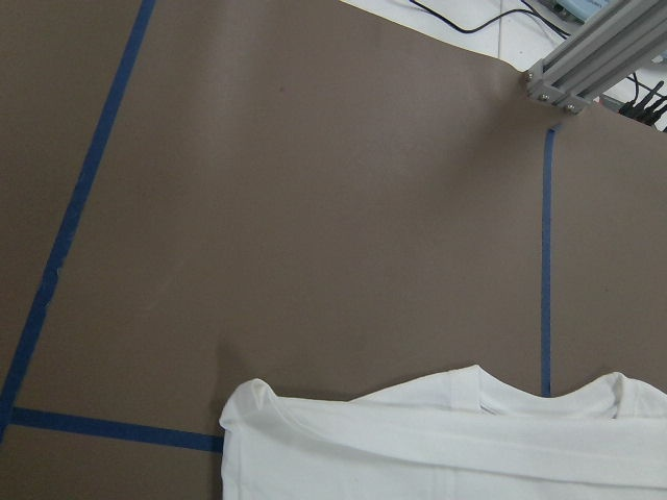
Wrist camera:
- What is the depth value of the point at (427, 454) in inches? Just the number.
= 14.4
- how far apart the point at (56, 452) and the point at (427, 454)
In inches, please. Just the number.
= 9.9
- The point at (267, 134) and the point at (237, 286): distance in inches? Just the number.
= 5.1
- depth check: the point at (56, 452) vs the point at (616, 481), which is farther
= point at (616, 481)
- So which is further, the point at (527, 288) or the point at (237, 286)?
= point at (527, 288)
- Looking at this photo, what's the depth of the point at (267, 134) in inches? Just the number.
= 15.7
